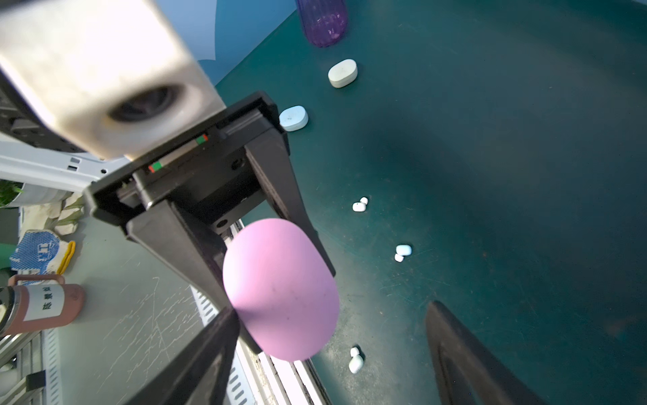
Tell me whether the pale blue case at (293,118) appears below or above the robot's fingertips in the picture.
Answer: above
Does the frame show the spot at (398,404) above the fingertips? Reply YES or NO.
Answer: NO
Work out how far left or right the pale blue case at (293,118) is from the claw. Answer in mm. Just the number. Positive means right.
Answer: -70
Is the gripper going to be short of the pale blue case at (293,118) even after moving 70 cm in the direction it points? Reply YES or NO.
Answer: NO
